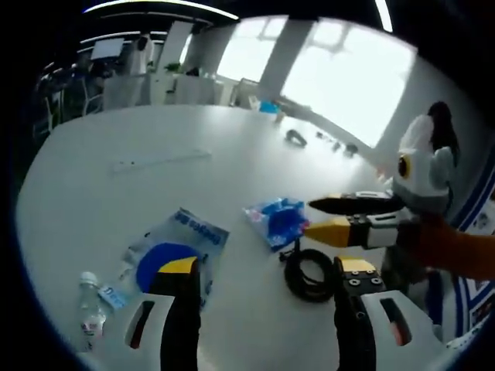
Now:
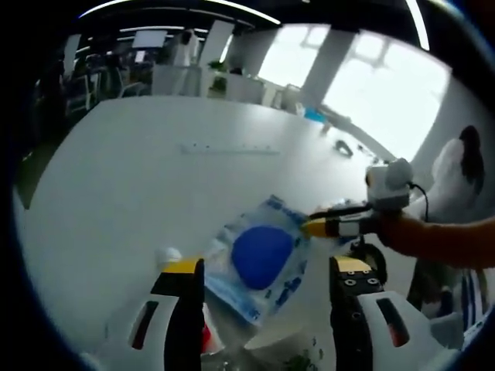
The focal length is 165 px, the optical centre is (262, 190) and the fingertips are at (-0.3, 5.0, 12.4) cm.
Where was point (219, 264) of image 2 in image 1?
[125, 284]
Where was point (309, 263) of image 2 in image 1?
[218, 280]
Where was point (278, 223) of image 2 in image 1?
[183, 239]
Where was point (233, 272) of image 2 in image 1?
[138, 291]
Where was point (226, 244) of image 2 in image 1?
[132, 265]
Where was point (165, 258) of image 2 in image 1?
[83, 281]
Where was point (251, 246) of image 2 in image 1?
[156, 264]
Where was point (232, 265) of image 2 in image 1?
[137, 284]
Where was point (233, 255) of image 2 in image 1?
[138, 275]
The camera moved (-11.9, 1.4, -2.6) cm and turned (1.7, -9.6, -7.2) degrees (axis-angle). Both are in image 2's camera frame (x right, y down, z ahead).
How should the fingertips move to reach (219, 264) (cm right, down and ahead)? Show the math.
Match in image 1: (125, 284)
Lens distortion: too large to triangulate
Depth ≈ 18.7 cm
Right of the camera ≈ -5.5 cm
Down from the camera ≈ 9.4 cm
Offset = (right, down, depth) - fingertips = (-5.5, 9.4, 18.7) - (-0.3, 5.0, 12.4) = (-5.2, 4.4, 6.3) cm
Between the fingers? no
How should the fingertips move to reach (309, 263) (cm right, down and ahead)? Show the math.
Match in image 1: (218, 280)
Lens distortion: too large to triangulate
Depth ≈ 24.3 cm
Right of the camera ≈ 7.7 cm
Down from the camera ≈ 12.0 cm
Offset = (right, down, depth) - fingertips = (7.7, 12.0, 24.3) - (-0.3, 5.0, 12.4) = (8.0, 7.0, 11.9) cm
Between the fingers? no
